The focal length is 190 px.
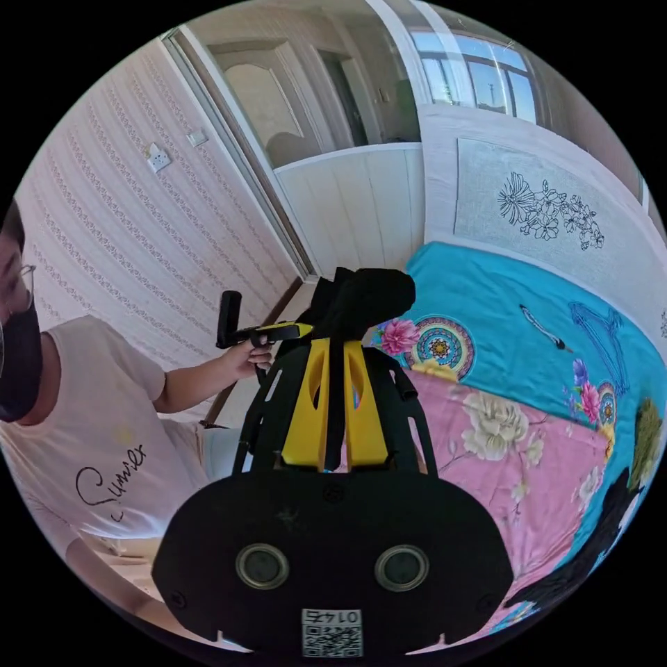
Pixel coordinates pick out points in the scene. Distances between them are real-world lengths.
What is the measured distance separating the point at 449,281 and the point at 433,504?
27.76 inches

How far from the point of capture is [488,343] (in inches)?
18.18

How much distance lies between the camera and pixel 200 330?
109.2 centimetres

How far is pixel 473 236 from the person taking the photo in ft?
1.844

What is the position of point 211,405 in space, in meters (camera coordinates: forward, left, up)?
(1.323, 0.991, -0.510)

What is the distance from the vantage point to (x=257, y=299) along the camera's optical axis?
4.677ft

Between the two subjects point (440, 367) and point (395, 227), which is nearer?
point (440, 367)

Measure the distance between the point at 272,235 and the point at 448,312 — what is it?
1334 mm

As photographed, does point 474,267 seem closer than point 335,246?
Yes

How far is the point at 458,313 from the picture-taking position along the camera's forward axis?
0.531m

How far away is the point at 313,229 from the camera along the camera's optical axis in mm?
1200

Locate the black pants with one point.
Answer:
[365, 295]

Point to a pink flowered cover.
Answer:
(514, 479)

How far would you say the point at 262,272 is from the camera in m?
1.376

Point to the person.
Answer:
(83, 424)

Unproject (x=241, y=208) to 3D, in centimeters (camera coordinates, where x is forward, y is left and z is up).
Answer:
(100.4, 61.1, 86.7)

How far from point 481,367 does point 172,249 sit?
4.725 ft

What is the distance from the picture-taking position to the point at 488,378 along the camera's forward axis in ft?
1.393

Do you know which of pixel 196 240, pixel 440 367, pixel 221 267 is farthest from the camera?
pixel 221 267

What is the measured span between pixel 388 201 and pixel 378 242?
0.919 feet
